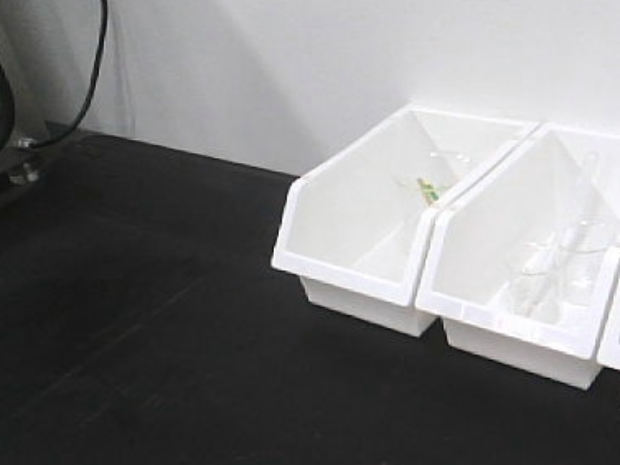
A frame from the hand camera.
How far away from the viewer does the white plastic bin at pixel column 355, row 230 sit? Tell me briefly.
Around 80.3 cm.
